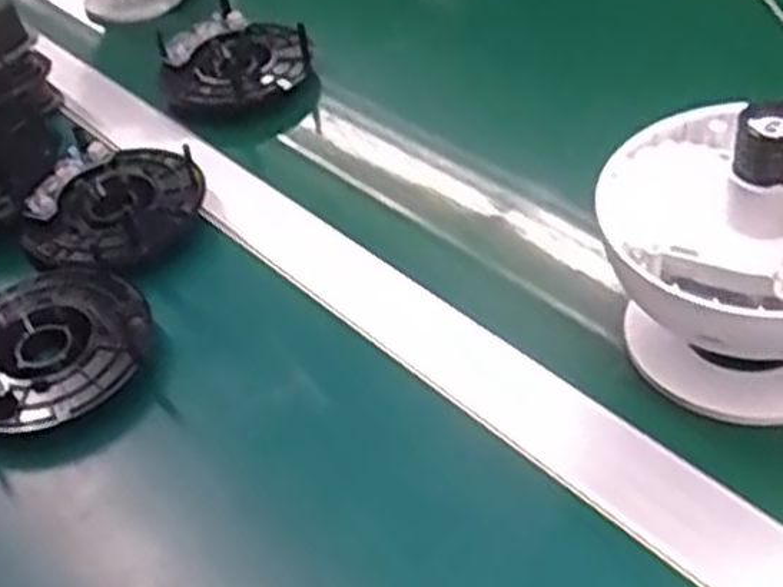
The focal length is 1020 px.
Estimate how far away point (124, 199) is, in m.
0.536
